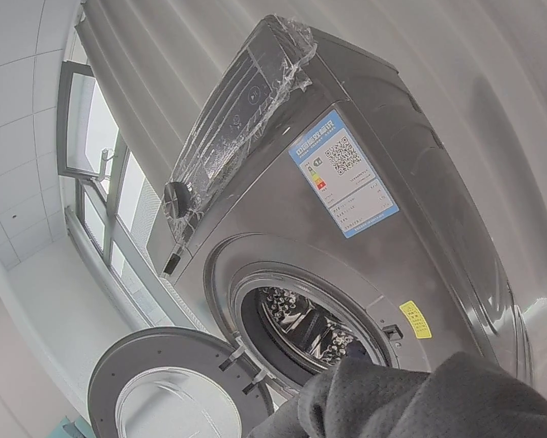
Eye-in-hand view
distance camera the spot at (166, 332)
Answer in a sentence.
From where the picture was taken, the spot at (166, 332) is about 54.1 cm away.
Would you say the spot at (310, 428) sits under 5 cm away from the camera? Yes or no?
no
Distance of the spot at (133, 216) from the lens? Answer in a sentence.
The depth at the spot at (133, 216) is 265.3 cm.
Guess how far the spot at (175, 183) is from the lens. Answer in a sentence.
The distance between the camera and the spot at (175, 183) comes out to 42.9 cm.
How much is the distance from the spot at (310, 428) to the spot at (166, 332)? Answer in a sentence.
In the real scene, the spot at (310, 428) and the spot at (166, 332) are separated by 56.6 cm, point to point.
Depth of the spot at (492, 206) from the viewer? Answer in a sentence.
The camera is separated from the spot at (492, 206) by 58.4 cm.
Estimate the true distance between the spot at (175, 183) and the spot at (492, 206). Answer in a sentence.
Between the spot at (175, 183) and the spot at (492, 206), the distance is 76.7 cm.
